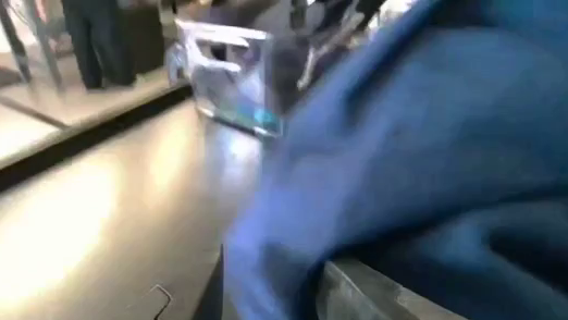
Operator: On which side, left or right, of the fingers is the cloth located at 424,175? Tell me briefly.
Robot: To line up with the cloth located at 424,175, the gripper must shift right.
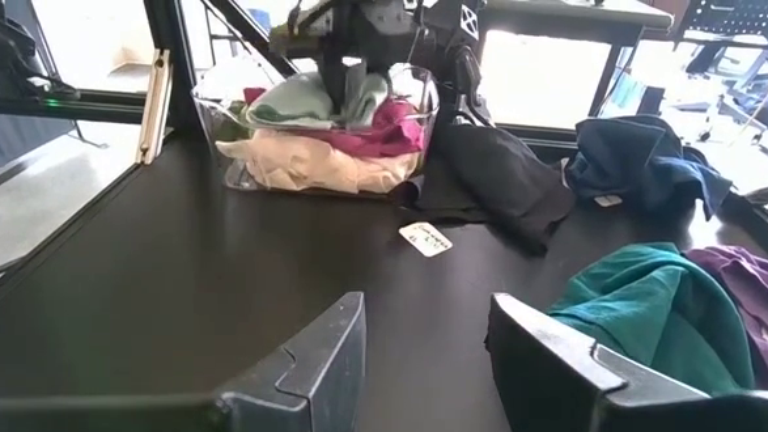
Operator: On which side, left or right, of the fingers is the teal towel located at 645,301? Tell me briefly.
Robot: To line up with the teal towel located at 645,301, the gripper must shift right.
